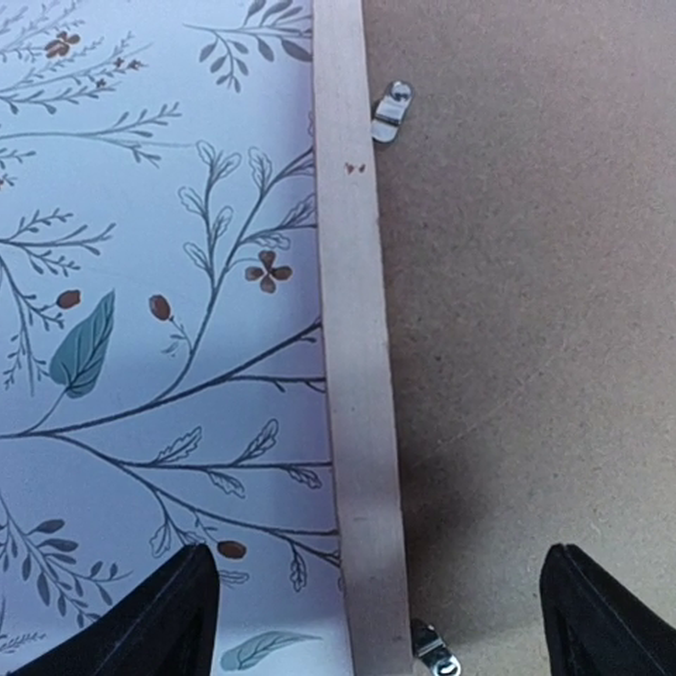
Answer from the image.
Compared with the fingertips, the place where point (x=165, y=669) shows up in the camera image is lower.
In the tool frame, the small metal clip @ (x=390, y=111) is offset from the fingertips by 3 millimetres right, 89 millimetres up and 90 millimetres forward.
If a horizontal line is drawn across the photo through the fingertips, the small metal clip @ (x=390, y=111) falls above it.
